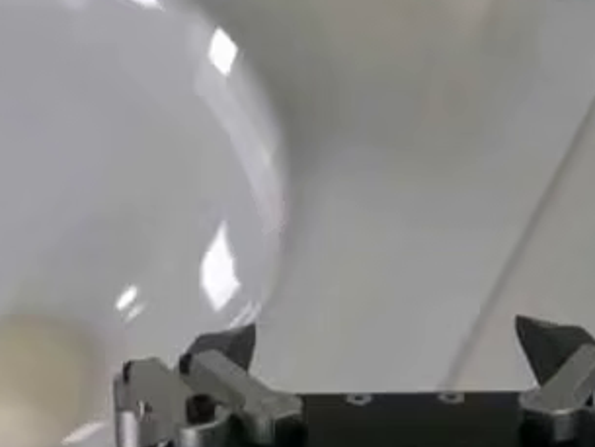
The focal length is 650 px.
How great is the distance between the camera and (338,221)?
47.8 cm

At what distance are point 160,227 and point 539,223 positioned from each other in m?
0.31

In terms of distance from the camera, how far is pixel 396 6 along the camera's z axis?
0.45 meters

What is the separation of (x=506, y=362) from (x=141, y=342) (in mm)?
306

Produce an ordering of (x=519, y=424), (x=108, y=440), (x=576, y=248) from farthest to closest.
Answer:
(x=576, y=248) → (x=108, y=440) → (x=519, y=424)

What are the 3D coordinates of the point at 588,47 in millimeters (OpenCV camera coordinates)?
(244, -147, 510)

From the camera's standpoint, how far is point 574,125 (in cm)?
52.4

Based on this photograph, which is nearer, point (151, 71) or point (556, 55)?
point (151, 71)

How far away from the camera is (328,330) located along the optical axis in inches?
19.63

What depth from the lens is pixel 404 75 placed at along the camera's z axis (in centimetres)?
46.6

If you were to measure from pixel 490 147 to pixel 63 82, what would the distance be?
31.5cm

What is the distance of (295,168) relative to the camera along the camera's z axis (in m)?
0.46

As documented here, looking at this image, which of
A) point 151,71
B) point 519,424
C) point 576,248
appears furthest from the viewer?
point 576,248

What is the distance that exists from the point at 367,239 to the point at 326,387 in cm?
12.1

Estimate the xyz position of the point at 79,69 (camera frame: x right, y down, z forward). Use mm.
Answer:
(-129, -92, 392)

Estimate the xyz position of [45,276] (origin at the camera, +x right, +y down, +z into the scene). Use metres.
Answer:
(-0.156, 0.032, 0.421)

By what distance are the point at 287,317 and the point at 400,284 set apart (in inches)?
3.72

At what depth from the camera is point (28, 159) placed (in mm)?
400

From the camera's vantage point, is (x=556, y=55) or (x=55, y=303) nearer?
(x=55, y=303)

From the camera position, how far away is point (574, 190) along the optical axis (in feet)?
1.77

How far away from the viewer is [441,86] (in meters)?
0.48

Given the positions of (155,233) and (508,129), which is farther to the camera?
(508,129)

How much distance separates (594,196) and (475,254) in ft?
0.42
